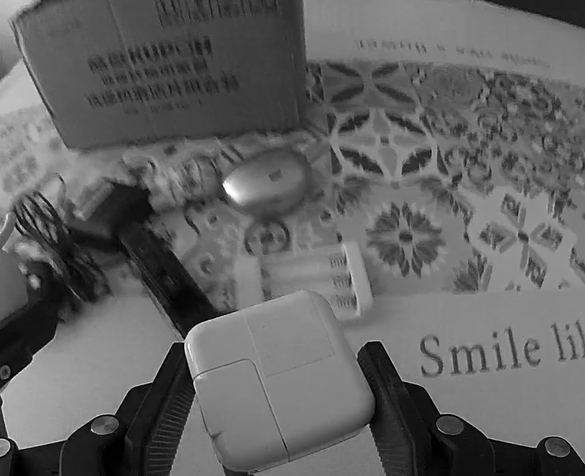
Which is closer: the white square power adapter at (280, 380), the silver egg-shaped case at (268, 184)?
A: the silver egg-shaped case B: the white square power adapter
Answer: B
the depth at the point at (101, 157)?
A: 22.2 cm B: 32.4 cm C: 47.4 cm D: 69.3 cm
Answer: B
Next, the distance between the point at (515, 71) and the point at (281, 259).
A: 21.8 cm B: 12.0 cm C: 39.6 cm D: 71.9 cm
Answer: C
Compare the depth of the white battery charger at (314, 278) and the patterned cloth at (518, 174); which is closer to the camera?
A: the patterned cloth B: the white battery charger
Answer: B
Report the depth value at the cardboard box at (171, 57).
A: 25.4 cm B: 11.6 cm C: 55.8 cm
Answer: A
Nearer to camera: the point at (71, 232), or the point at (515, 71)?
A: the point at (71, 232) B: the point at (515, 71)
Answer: A
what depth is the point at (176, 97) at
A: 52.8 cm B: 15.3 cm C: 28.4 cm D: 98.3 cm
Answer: C
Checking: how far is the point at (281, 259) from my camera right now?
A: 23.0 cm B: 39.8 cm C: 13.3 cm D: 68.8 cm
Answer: A
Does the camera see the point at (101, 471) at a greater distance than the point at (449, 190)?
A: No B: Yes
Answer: A
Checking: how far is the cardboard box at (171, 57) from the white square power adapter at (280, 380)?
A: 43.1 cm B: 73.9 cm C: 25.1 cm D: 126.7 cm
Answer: C
